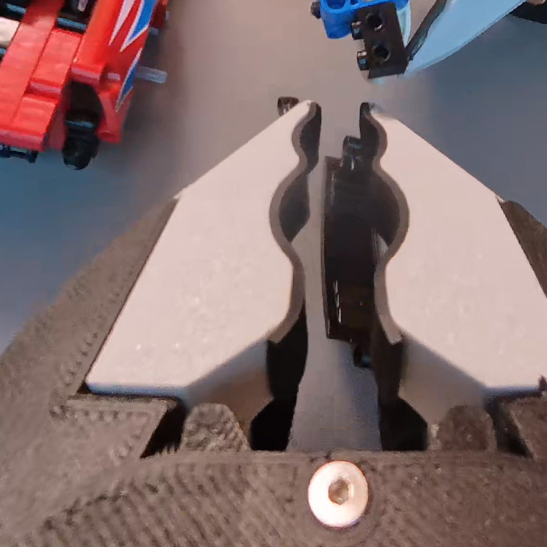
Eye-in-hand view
### Which is nearest the camera out of the point at (384, 401) and the point at (123, 266)?
That's the point at (123, 266).

### What's the depth to the point at (232, 150)? Give it in inches.
Its depth is about 7.9 inches.

### The point at (45, 293) is how far from the camera? Give it in inches.
6.8 inches, roughly.

### Is the distance from the camera to the point at (411, 306) greater than the distance to the point at (69, 247)?
No.

### Tell me how far it is between the point at (69, 247) and the point at (384, 401). Give it in inches.
Roughly 4.8 inches.

### How far does the point at (356, 298) lie from the point of view of this shot? Give it in inches.
I'd say 7.6 inches.

